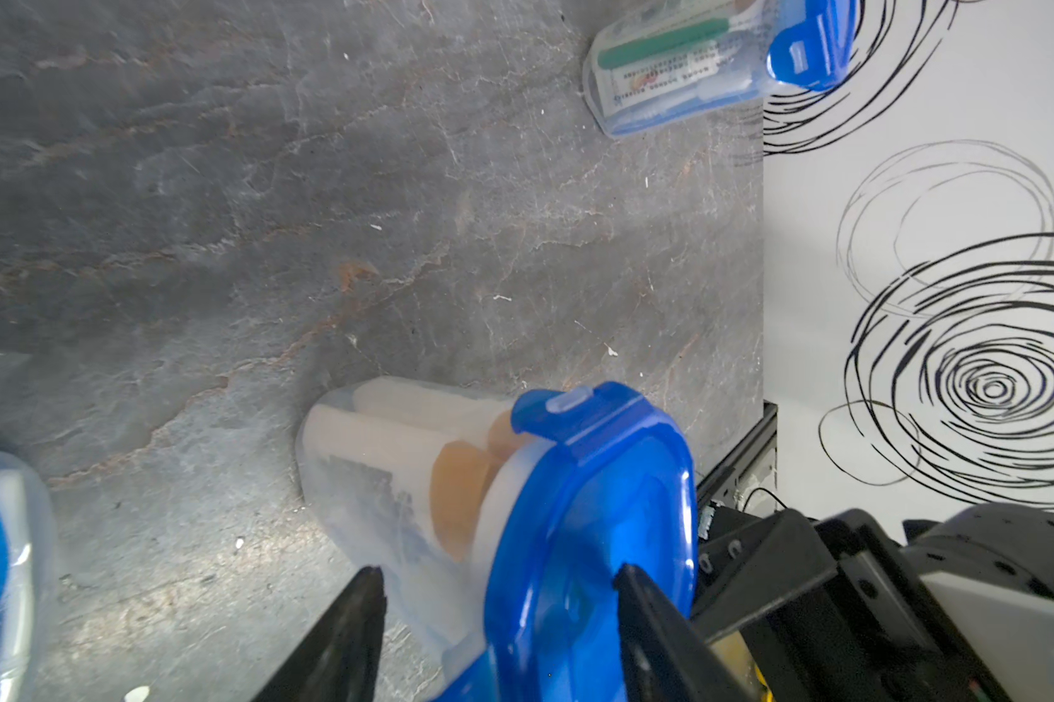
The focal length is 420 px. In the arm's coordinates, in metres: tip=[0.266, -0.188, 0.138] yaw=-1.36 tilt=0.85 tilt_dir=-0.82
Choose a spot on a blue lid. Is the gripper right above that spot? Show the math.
Blue lid: pixel (591, 515)
Where the gripper would land: (498, 580)
Offset right in the picture ≈ 0.015 m
Offset up in the picture ≈ 0.014 m
Picture right, in the arm's axes = (cos(yaw), sin(yaw)) = (cos(-1.36), sin(-1.36)) = (0.209, -0.978)
Picture up, in the arm's axes = (-sin(yaw), cos(yaw)) = (0.978, 0.209)
Move = offset right × picture right + offset up × picture up = 0.015 × (0.209, -0.978) + 0.014 × (0.978, 0.209) = (0.017, -0.012) m
Goal = tip + move = (0.266, -0.188) + (0.017, -0.012) = (0.283, -0.200) m
Length of the move = √(0.017² + (-0.012)²) = 0.021 m
Lined up (within 0.02 m)? 0.021 ≥ 0.02, so no
